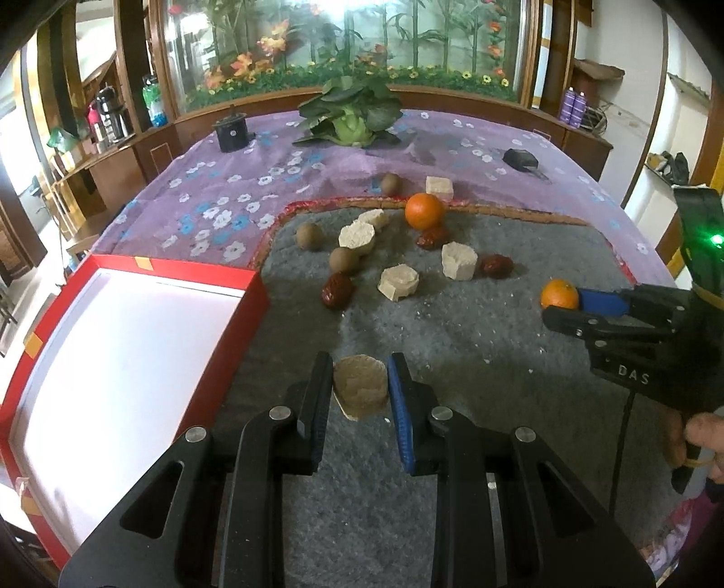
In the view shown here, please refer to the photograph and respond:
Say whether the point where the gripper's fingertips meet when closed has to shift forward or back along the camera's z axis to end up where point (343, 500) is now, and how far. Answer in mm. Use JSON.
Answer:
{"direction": "back", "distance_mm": 19}

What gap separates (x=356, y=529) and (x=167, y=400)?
0.442ft

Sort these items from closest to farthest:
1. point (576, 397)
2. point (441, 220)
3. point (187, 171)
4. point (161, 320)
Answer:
point (576, 397), point (161, 320), point (441, 220), point (187, 171)

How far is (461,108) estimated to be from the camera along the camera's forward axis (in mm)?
1074

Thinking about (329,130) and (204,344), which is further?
(329,130)

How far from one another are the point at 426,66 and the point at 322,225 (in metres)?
1.327

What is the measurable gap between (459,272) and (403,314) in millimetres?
56

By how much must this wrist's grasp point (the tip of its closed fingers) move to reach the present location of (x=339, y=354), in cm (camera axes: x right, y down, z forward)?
(-1.1, 0.1, 3.7)

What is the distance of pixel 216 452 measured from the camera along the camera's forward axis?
0.064 meters

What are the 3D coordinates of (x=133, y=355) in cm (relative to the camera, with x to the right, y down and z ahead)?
(-17.1, 4.5, 15.7)

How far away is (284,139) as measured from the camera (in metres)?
0.442

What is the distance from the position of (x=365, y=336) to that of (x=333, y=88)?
36.9 centimetres

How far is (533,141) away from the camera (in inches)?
19.19

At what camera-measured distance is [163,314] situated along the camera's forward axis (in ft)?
0.605

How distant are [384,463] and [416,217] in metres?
0.190

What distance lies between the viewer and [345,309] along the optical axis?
18.9cm

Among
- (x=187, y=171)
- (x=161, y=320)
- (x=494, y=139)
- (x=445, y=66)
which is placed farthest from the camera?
(x=445, y=66)

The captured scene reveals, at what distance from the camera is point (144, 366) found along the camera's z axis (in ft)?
0.497

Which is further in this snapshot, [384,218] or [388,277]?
[384,218]

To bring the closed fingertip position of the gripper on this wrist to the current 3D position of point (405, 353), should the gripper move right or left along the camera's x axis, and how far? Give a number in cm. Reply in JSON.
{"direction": "right", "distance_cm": 2.9}

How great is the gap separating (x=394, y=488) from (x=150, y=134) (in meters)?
1.625

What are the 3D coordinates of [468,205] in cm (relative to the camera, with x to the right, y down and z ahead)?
(11.7, -9.6, 26.9)

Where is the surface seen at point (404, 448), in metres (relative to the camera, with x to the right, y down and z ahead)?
(0.014, 0.046, 0.074)

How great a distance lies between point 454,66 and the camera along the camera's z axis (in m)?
0.972

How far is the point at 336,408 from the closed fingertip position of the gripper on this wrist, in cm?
3.2

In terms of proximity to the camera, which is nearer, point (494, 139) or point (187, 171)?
point (187, 171)

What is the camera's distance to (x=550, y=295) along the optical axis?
17.5 centimetres
